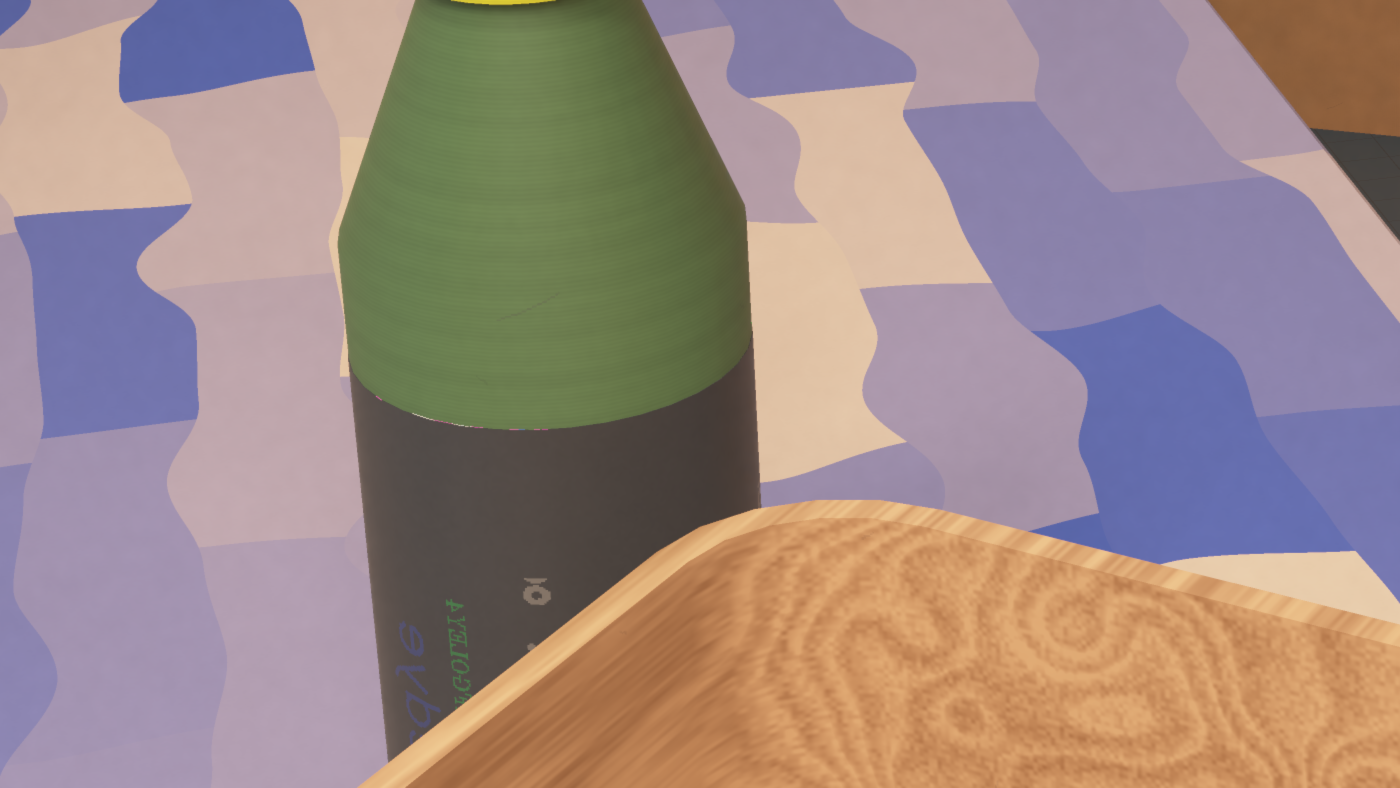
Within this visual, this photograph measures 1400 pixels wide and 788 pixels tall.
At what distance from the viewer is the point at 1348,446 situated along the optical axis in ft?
2.173

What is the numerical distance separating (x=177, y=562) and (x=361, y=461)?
0.157 meters

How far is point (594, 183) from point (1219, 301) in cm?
27.0

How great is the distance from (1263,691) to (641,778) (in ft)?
0.237

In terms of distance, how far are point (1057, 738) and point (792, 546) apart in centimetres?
3.8

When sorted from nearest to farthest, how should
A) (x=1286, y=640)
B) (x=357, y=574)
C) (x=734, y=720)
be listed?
(x=1286, y=640)
(x=734, y=720)
(x=357, y=574)

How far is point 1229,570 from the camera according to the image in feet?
2.055

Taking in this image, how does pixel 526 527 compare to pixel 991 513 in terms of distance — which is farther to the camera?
pixel 991 513

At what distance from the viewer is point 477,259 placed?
468mm

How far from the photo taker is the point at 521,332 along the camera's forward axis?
0.469 metres

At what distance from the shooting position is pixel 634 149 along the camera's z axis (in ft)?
1.543

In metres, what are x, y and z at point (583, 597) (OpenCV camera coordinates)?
(-0.014, 0.025, 0.485)

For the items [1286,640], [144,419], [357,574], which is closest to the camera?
[1286,640]

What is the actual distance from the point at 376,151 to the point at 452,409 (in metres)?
0.033

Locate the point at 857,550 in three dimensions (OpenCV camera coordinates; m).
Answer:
(0.019, 0.018, 0.464)

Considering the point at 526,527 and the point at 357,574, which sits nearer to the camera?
the point at 526,527

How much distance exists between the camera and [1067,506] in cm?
64.8

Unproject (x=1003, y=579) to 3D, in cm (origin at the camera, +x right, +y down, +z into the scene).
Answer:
(3.5, 2.1, 45.6)

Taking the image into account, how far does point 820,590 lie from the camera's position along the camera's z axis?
1.530ft

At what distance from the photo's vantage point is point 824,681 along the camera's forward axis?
0.472 m

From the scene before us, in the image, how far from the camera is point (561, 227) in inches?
18.39

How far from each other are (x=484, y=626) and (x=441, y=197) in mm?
56
